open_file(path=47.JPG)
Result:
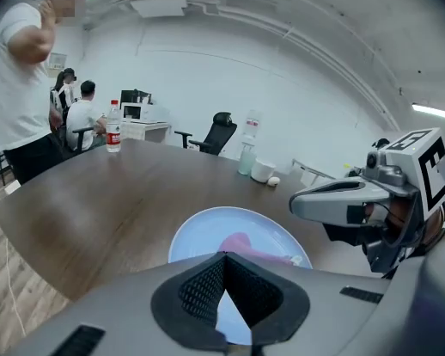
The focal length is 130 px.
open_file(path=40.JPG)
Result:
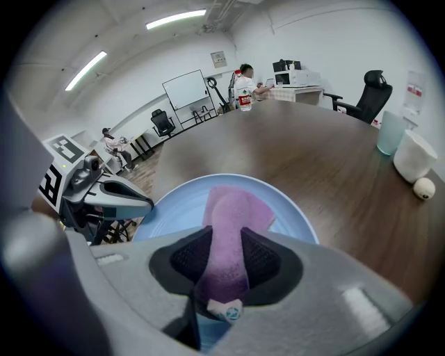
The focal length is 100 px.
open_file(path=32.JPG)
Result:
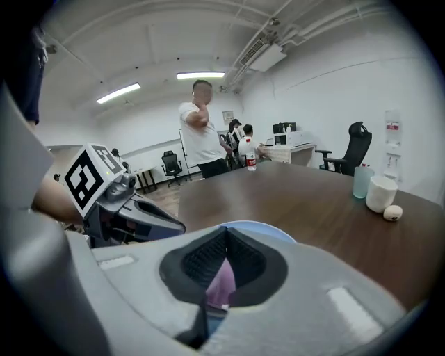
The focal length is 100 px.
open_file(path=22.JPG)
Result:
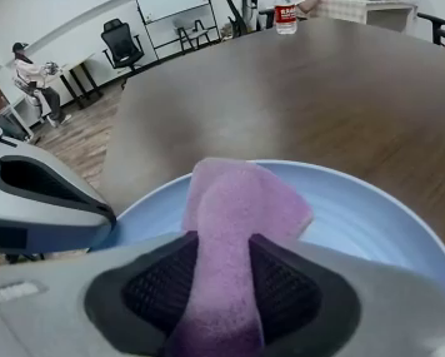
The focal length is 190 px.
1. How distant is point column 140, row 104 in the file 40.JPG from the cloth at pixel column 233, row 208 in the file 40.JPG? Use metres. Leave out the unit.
4.3
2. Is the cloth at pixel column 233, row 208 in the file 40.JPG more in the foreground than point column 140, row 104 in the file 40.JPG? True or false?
True.
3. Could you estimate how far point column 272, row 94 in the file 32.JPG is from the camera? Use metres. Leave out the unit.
2.6
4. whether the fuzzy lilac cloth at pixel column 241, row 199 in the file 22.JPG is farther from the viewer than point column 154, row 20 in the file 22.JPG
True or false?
False.
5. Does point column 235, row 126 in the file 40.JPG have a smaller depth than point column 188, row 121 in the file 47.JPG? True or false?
True.
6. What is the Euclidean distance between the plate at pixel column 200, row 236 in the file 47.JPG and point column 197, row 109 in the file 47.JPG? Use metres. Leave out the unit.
2.7
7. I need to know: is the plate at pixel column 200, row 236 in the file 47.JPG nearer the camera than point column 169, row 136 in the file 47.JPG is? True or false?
True.
